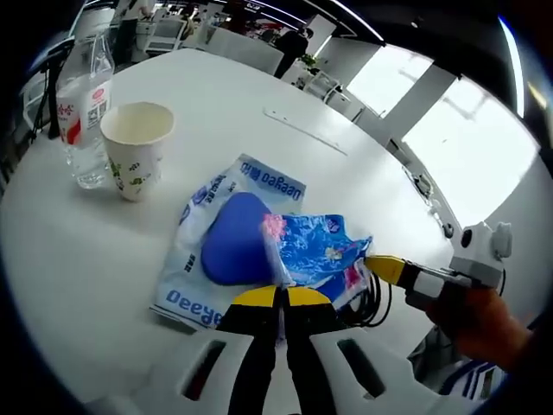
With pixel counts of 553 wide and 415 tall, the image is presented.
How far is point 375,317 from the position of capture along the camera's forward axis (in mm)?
210

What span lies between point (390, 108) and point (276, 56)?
2.872 m

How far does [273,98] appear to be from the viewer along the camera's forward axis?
1.734 ft

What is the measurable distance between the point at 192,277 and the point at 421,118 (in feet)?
10.717

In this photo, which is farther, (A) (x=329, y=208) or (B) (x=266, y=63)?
(B) (x=266, y=63)

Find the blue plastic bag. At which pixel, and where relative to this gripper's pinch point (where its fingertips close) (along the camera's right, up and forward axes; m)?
(315, 251), offset (0.033, 0.011, 0.033)

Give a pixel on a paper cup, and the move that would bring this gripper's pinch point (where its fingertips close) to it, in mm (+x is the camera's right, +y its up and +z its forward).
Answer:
[136, 149], offset (-101, 91, -30)

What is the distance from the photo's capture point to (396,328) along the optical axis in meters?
0.214

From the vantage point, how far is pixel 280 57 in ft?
2.669

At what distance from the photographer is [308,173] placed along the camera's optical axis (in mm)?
340

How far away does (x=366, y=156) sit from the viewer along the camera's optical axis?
2.222 ft

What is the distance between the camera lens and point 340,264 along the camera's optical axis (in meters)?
0.161

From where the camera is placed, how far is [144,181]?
0.129m

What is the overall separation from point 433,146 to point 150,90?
3.030 m

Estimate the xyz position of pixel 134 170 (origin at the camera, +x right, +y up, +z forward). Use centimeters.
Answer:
(-11.9, 2.9, 11.0)

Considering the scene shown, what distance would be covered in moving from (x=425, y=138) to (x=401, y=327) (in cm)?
289.4

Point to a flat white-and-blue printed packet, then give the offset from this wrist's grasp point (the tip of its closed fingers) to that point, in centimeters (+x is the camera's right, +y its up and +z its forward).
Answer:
(188, 251), offset (-8.0, 1.1, 1.9)

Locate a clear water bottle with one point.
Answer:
(79, 112)

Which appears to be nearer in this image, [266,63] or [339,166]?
[339,166]

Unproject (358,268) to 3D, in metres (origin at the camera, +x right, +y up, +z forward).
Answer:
(0.078, -0.064, 0.169)

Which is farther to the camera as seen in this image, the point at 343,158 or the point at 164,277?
the point at 343,158
